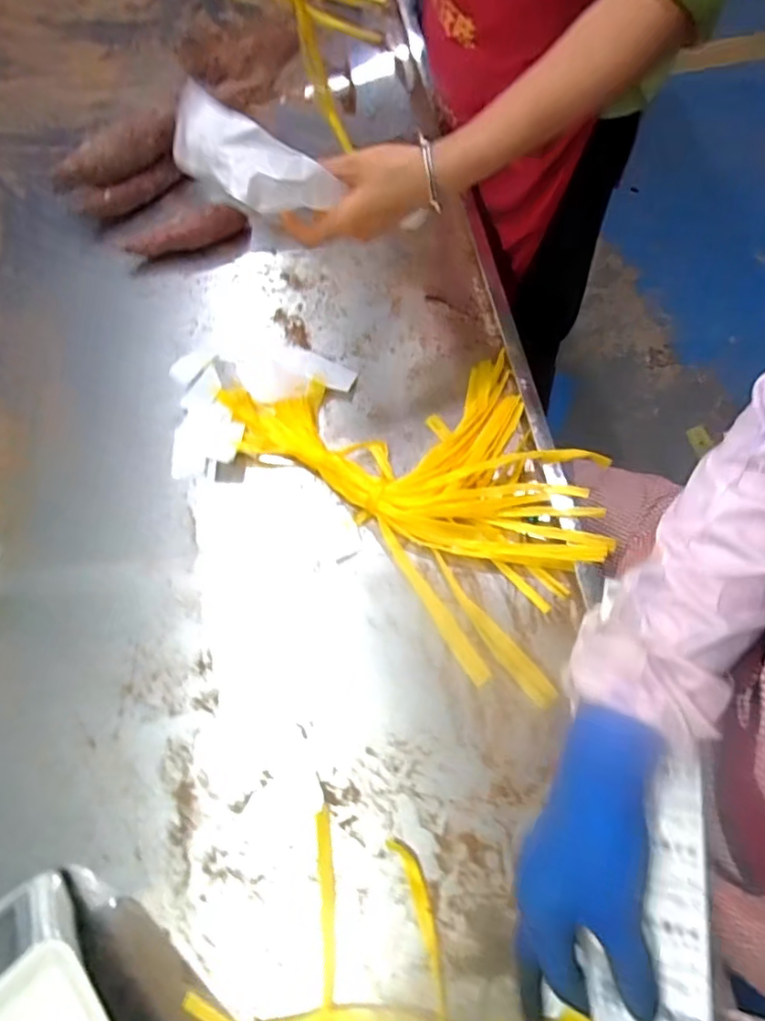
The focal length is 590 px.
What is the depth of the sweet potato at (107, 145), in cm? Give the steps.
Edges: (55, 184), (174, 124)
True size ≈ 17.2 cm
Apparent size = √((174 − 55)² + (184 − 124)²) = 133 px
Distance from the camera = focal length × true size ÷ apparent size = 590 × 17.2 ÷ 133 = 76.3 cm
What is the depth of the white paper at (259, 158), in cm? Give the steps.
Edges: (180, 94), (341, 198)
True size ≈ 16.0 cm
Apparent size = √((341 − 180)² + (198 − 94)²) = 192 px
Distance from the camera = focal length × true size ÷ apparent size = 590 × 16.0 ÷ 192 = 49.2 cm
